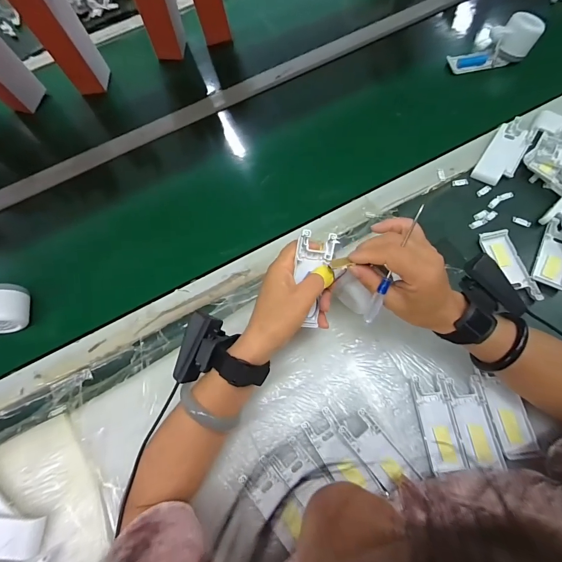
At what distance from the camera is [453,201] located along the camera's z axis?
0.498 m

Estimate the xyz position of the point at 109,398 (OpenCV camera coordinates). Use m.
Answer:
(-0.222, 0.152, 0.427)

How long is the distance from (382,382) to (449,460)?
0.104 meters

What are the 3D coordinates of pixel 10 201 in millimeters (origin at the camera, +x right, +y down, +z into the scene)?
(-494, -144, 606)

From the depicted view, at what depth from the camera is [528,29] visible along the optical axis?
0.544 meters

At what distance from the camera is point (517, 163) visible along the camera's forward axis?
49.8cm

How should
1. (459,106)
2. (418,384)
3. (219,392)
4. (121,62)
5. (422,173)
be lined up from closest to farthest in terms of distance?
(219,392) → (418,384) → (422,173) → (459,106) → (121,62)

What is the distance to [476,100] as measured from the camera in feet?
2.018

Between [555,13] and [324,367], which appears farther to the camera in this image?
[555,13]

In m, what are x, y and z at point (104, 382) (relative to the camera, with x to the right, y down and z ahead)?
(-0.235, 0.135, 0.441)

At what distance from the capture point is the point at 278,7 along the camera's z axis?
748 mm

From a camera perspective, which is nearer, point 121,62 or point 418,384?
point 418,384

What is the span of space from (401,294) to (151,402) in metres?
0.334

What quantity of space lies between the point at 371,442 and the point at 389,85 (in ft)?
2.085

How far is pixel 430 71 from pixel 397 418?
1.998 feet

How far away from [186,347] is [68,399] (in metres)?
0.225

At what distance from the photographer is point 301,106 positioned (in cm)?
70.3

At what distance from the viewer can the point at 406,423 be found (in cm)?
38.2

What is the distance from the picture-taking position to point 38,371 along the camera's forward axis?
0.453 m

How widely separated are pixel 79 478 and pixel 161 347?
0.171 meters

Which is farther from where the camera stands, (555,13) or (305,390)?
(555,13)

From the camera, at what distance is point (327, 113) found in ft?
2.285

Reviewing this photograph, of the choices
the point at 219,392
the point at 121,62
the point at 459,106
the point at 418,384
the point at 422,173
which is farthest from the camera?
the point at 121,62
